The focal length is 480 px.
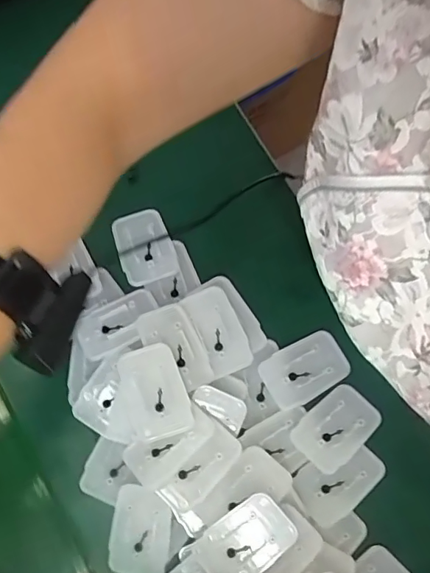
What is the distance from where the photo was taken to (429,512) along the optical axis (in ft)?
1.263

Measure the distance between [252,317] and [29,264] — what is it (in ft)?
0.620

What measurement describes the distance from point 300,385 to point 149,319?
5.10 inches

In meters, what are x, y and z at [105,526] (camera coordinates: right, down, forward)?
(-0.084, 0.185, 0.337)

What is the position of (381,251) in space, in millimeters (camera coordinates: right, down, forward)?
(83, -15, 269)

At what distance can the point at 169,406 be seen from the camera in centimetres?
35.0

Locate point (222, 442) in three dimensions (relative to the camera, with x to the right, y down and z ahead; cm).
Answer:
(0.6, 11.7, 35.0)

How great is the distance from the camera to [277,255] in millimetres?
431

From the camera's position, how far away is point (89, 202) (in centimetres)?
30.7

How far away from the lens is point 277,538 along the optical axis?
31.4 centimetres

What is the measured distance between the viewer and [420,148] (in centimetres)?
24.5

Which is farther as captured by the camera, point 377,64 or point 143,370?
point 143,370

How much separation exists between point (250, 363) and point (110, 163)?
0.180 metres

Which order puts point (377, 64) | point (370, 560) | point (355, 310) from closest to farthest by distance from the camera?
point (377, 64) → point (355, 310) → point (370, 560)

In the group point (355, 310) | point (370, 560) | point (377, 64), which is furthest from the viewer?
point (370, 560)

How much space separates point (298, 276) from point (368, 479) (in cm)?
17.5

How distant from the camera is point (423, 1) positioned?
0.219 metres

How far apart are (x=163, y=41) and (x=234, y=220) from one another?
0.570 ft

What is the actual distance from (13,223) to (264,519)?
25.4 centimetres

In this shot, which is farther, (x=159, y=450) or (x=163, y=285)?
(x=163, y=285)

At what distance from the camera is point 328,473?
35.3cm

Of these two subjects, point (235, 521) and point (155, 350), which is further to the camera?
point (155, 350)

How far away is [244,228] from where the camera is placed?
0.422 meters
